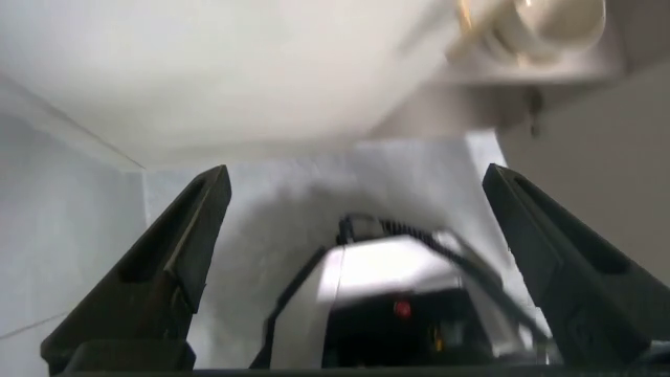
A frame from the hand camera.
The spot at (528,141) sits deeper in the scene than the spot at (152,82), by 43 centimetres.
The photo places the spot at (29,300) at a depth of 32 centimetres.
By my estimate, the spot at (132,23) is 21 centimetres from the camera.
